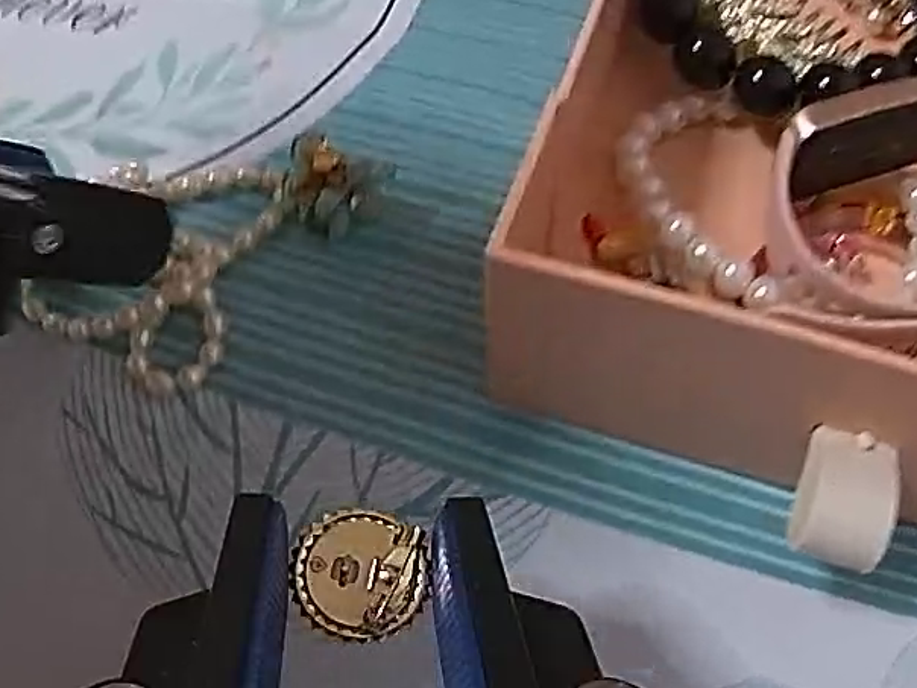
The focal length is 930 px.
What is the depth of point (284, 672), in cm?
15.4
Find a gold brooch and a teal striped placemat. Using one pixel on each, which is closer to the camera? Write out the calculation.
Gold brooch: pixel (359, 577), depth ≈ 11.9 cm
Teal striped placemat: pixel (359, 337), depth ≈ 18.8 cm
Compare the depths: 11.9 < 18.8
Closer: gold brooch
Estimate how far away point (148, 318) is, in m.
0.192
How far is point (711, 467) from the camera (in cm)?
16.4
